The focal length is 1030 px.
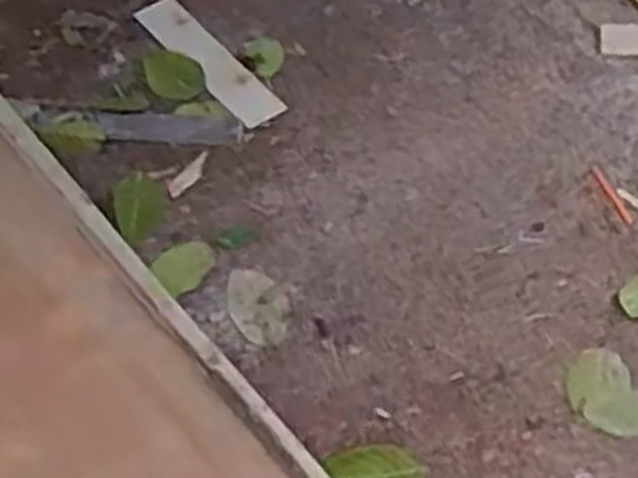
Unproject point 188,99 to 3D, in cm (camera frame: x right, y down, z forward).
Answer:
(-26.5, -28.5, 210.5)

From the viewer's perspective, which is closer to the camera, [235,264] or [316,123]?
[235,264]

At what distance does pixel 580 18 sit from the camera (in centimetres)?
227.6

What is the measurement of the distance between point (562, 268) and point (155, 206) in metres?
0.77

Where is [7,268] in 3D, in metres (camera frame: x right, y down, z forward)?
(-0.554, 0.053, 1.837)

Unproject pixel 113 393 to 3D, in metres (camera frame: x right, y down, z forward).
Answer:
(-0.332, 0.249, 1.662)

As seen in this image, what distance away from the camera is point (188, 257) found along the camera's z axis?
72.50 inches

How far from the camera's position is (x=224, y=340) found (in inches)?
69.17

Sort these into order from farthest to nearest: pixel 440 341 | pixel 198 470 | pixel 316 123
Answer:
pixel 316 123, pixel 440 341, pixel 198 470

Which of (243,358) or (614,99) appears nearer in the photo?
(243,358)

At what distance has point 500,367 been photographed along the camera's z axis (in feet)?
5.68

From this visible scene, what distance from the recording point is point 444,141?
206.7cm

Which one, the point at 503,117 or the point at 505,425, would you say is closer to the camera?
the point at 505,425

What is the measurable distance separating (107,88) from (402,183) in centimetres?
67.1

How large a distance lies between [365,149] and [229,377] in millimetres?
591

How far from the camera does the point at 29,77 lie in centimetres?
219.4

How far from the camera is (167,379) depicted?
5.482 feet

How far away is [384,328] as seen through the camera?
1.79 m

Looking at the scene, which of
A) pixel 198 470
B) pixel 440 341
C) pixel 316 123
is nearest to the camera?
pixel 198 470

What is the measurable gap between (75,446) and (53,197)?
0.55m

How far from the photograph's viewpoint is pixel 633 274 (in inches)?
72.88

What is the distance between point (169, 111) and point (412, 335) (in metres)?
0.70

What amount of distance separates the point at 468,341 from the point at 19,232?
2.768ft
